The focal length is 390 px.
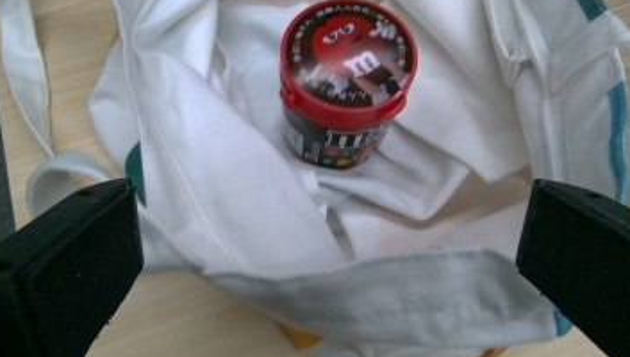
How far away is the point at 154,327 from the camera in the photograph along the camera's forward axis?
20.7 centimetres

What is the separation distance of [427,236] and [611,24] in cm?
12.6

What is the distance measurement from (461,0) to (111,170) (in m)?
0.246

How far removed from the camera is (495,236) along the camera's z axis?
0.179 metres

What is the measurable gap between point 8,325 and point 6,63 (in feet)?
0.911

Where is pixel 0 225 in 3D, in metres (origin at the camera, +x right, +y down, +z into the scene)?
(-0.715, 0.107, 0.847)

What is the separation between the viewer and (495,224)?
18.8cm

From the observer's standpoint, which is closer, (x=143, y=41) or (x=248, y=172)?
(x=248, y=172)

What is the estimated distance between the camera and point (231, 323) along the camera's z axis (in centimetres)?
21.1

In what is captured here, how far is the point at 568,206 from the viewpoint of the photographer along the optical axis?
0.080 meters

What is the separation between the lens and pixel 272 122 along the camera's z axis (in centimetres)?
25.5

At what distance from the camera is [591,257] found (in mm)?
75

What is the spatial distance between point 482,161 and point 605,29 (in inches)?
3.03

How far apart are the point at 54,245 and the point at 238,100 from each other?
7.79 inches

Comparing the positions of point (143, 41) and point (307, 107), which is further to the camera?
point (143, 41)

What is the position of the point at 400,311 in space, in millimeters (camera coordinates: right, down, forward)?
(29, 45, 131)

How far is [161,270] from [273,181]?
3.60 inches

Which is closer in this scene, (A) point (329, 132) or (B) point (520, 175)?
(A) point (329, 132)

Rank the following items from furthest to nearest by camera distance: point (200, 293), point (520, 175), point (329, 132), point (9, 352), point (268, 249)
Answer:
1. point (520, 175)
2. point (200, 293)
3. point (329, 132)
4. point (268, 249)
5. point (9, 352)

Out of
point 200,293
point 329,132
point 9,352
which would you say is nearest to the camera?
point 9,352

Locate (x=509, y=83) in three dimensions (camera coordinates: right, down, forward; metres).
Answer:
(0.107, -0.053, 0.218)

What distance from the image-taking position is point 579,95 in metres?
0.164

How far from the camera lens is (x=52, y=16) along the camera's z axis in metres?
0.281
